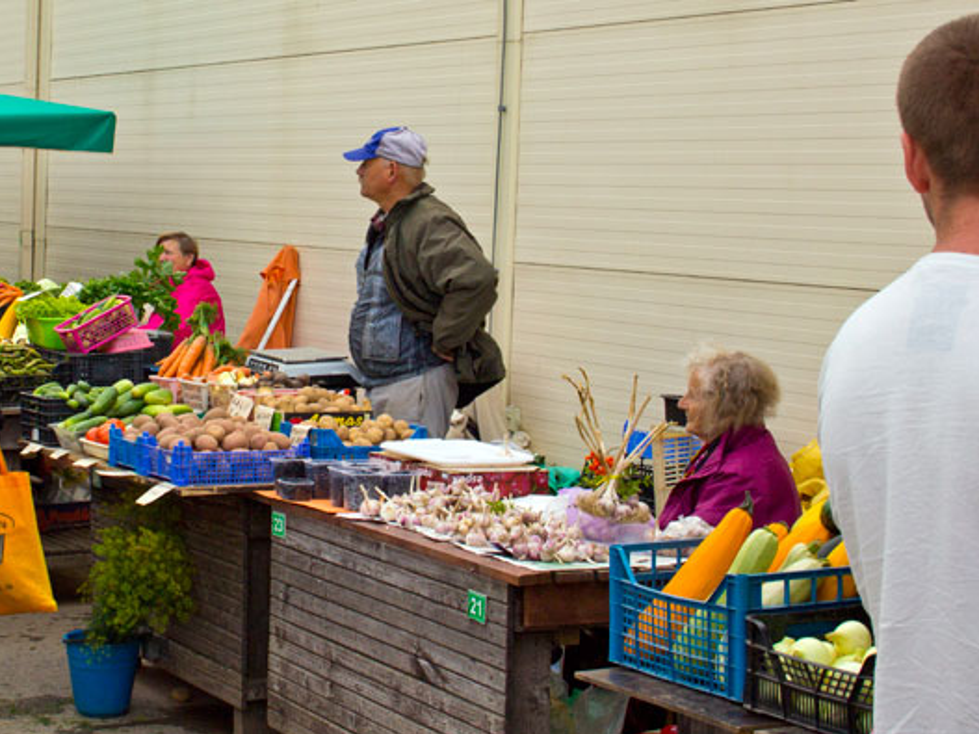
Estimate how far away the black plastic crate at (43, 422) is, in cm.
764.8
